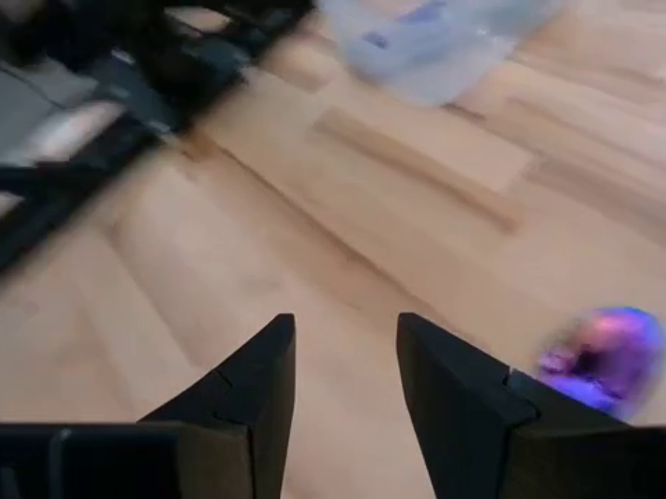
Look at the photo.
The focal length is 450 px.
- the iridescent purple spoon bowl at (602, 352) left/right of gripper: Right.
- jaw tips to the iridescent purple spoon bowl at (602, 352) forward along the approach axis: 8.9 centimetres.
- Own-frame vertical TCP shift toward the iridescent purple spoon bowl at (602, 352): Down.
